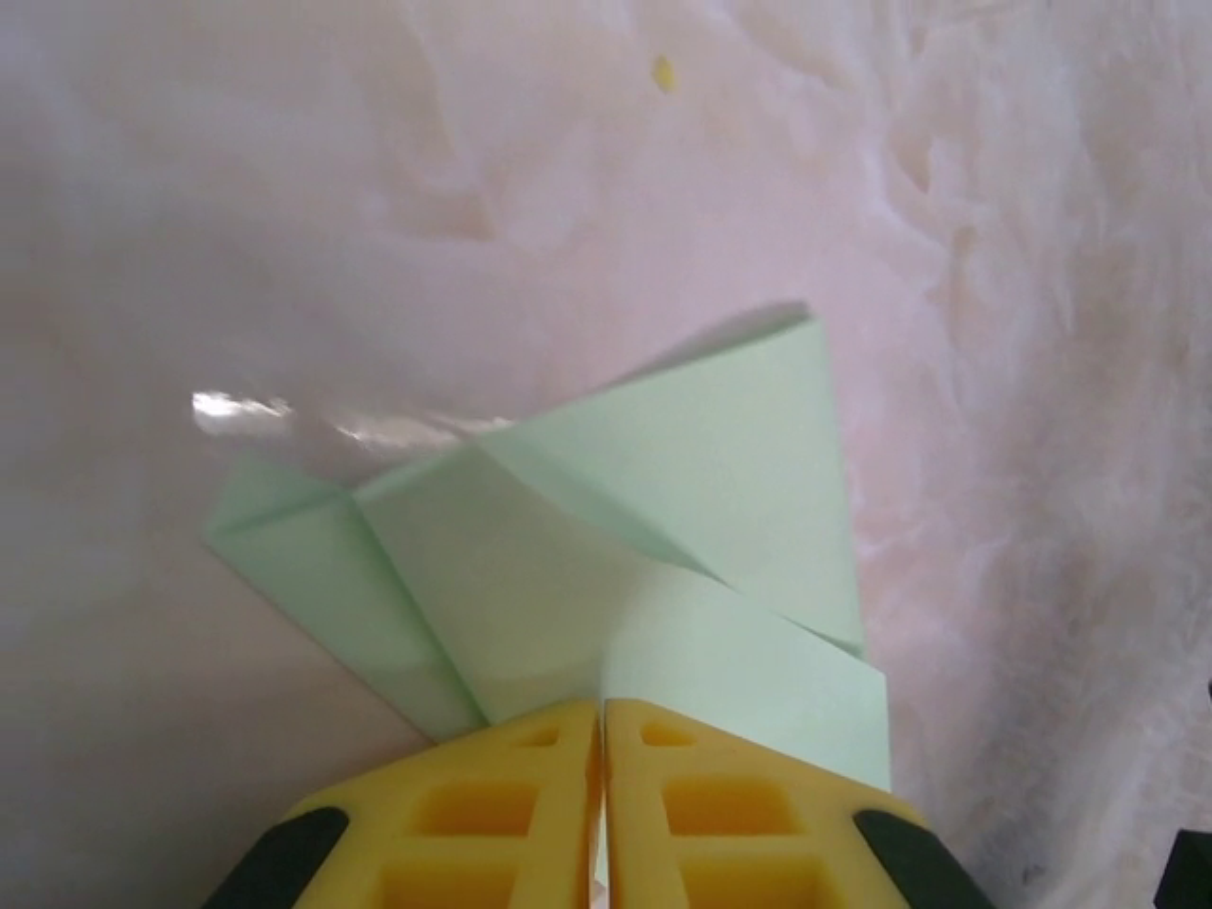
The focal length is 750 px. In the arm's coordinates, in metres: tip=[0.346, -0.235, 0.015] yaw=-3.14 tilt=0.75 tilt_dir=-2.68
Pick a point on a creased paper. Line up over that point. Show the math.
Creased paper: pixel (644, 512)
Spot straight below the gripper: (588, 725)
Error right in the picture ≈ 0.009 m
Error up in the picture ≈ 0.026 m
Picture right, in the arm's axes = (cos(yaw), sin(yaw)) = (cos(-3.14), sin(-3.14)) = (-1.000, -0.002)
Picture up, in the arm's axes = (-sin(yaw), cos(yaw)) = (0.002, -1.000)
Move = error right * picture right + error up * picture up = 0.009 * (-1.000, -0.002) + 0.026 * (0.002, -1.000) = (-0.009, -0.026) m
New position = tip + move = (0.346, -0.235) + (-0.009, -0.026) = (0.337, -0.261) m
Length of the move = sqrt((-0.009)^2 + (-0.026)^2) = 0.028 m
Already lined up (within 0.02 m)? 0.028 >= 0.02, so no
